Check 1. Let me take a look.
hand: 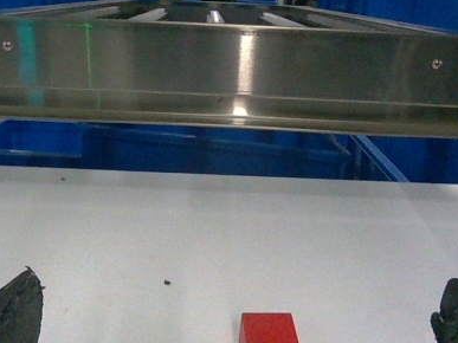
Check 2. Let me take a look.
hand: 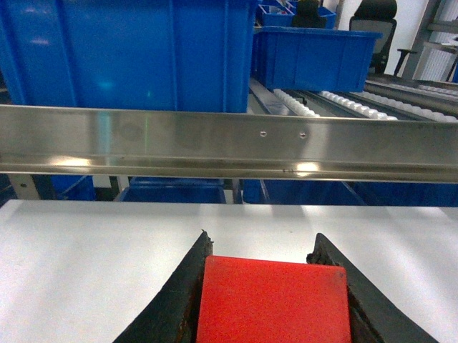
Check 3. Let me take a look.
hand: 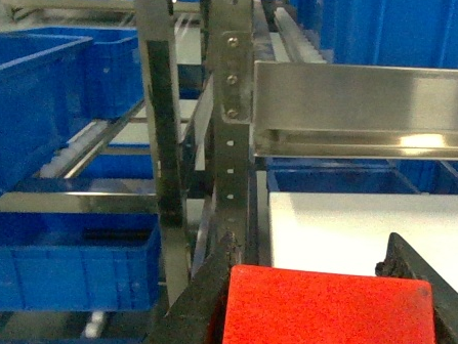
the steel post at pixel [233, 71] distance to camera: 0.539 m
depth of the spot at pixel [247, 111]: 0.570 m
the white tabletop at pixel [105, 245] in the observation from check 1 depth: 0.433 m
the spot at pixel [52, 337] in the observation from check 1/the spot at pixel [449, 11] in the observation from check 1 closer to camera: the spot at pixel [52, 337] in the observation from check 1
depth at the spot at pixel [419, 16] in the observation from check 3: 0.373 m
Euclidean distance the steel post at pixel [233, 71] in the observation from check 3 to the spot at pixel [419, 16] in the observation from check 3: 0.243 m
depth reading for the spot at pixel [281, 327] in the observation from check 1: 0.317 m
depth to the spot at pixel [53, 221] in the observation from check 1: 0.458 m
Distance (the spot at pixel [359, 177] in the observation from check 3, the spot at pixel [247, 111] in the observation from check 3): 0.584 m
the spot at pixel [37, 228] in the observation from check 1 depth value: 0.445 m
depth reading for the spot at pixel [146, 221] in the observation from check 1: 0.470 m
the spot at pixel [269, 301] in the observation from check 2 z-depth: 0.066 m
